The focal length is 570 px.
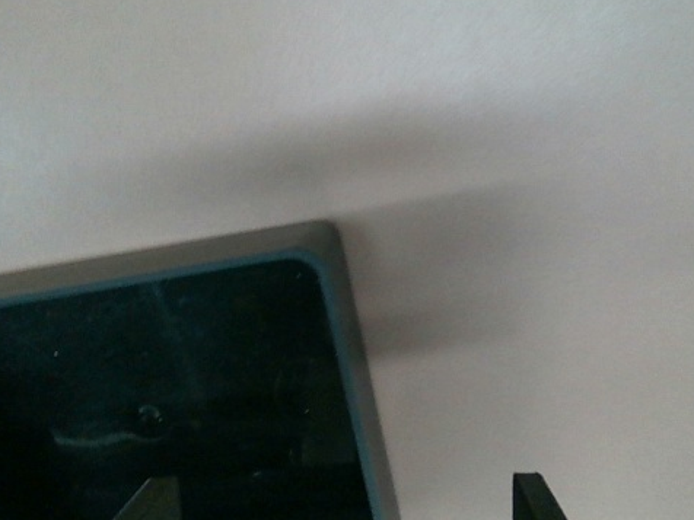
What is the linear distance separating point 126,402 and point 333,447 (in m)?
0.136

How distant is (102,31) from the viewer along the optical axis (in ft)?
1.016

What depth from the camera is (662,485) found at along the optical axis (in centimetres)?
34.6

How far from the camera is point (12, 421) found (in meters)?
0.380

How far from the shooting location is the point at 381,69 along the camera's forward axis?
0.297m

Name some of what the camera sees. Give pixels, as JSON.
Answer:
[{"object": "box", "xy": [359, 407]}]

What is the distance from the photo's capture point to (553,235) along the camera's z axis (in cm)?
31.0

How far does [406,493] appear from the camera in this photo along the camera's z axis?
1.212ft

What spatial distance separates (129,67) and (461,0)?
0.587 ft

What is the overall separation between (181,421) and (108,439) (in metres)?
0.053

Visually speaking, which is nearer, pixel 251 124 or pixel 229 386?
pixel 251 124

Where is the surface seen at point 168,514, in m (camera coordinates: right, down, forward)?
(-0.045, 0.064, 0.143)

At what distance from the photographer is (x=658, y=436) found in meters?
0.337

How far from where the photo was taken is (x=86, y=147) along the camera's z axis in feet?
1.078

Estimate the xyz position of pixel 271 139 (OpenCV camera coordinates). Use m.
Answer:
(-0.041, -0.066, 0.315)

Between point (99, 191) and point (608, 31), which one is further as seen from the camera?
point (99, 191)

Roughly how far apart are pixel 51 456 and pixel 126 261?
0.165m

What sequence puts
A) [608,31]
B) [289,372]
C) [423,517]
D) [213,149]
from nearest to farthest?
1. [608,31]
2. [213,149]
3. [289,372]
4. [423,517]
